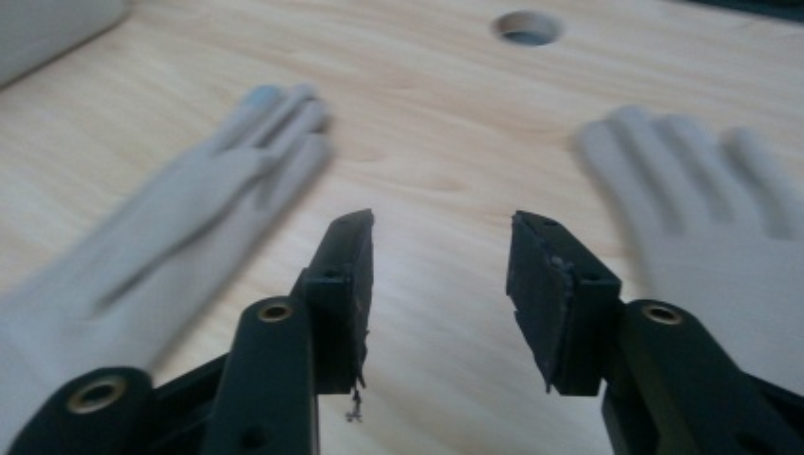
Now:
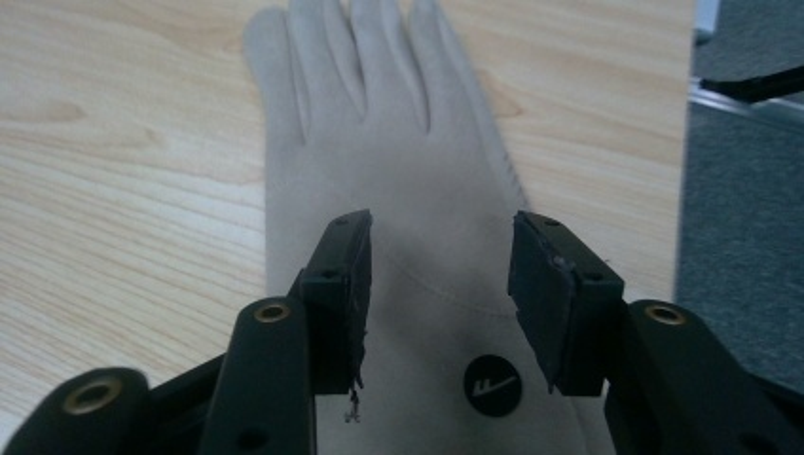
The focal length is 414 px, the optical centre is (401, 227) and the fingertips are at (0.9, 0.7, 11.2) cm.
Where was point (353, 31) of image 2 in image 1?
[688, 148]
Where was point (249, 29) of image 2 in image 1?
[584, 135]
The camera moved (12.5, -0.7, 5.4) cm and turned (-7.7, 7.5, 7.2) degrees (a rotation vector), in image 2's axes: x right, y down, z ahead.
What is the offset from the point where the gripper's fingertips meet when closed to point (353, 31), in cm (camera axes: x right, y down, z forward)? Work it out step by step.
Match in image 1: (688, 148)
Lens distortion: small
Without the rotation = (688, 148) rotated by (7.7, -7.5, -7.2) degrees = (609, 66)
Parallax in x = 609 - 353 = 256 px
Pixels from centre = 609 - 401 = 208 px
Depth = (focal length × move right - pixels from centre × move ahead) / parallax = (414 × 12.5 - 208 × 5.4) / 256 = (5175 - 1123.2) / 256 = 4051.8 / 256 = 15.8 cm
Right of the camera = (x - centre x) × depth / focal length = (353 - 401) × 15.8 / 414 = -1.8 cm
Down from the camera = (y - centre y) × depth / focal length = (31 - 227) × 15.8 / 414 = -7.5 cm
Offset = (right, down, depth) - fingertips = (-1.8, -7.5, 15.8) - (0.9, 0.7, 11.2) = (-2.7, -8.2, 4.6) cm
Is that point where the fingertips would close? no
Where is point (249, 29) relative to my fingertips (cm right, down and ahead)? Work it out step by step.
Match in image 1: (584, 135)
Lens distortion: small
Without the rotation = (584, 135) rotated by (7.7, -7.5, -7.2) degrees = (513, 61)
Parallax in x = 513 - 249 = 264 px
Pixels from centre = 513 - 401 = 112 px
Depth = (focal length × move right - pixels from centre × move ahead) / parallax = (414 × 12.5 - 112 × 5.4) / 264 = (5175 - 604.8) / 264 = 4570.2 / 264 = 17.3 cm
Right of the camera = (x - centre x) × depth / focal length = (249 - 401) × 17.3 / 414 = -6.4 cm
Down from the camera = (y - centre y) × depth / focal length = (29 - 227) × 17.3 / 414 = -8.3 cm
Offset = (right, down, depth) - fingertips = (-6.4, -8.3, 17.3) - (0.9, 0.7, 11.2) = (-7.3, -9.0, 6.1) cm
Is that point where the fingertips would close? no
